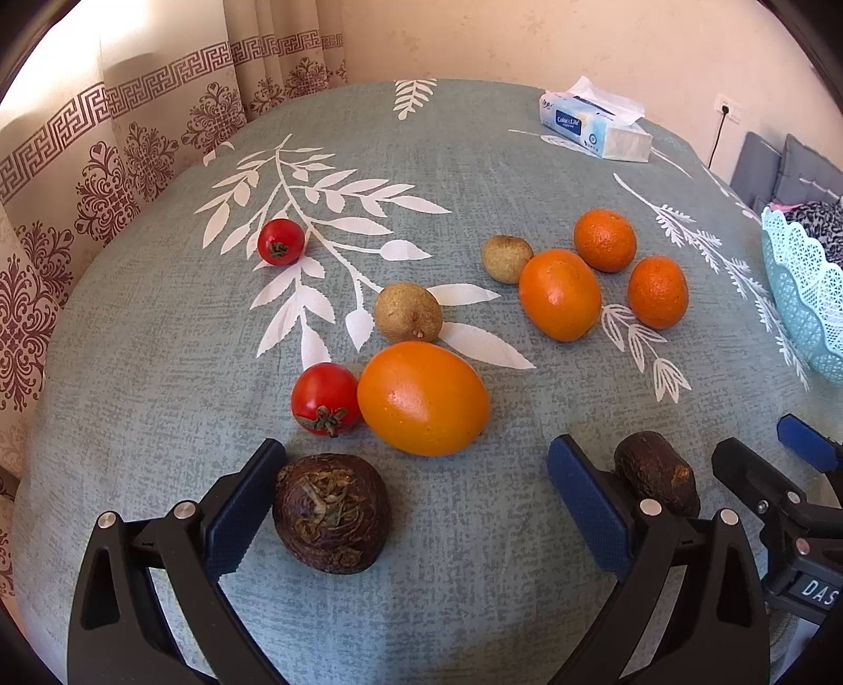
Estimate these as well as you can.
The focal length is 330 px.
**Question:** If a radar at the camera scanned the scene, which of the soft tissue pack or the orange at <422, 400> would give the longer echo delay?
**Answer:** The soft tissue pack

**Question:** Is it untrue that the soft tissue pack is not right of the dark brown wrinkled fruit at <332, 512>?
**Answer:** Yes

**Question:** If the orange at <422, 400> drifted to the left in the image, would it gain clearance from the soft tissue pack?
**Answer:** Yes

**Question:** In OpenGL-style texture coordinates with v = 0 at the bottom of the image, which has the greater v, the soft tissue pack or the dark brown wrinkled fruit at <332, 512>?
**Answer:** The soft tissue pack

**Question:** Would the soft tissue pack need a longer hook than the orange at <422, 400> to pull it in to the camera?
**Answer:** Yes

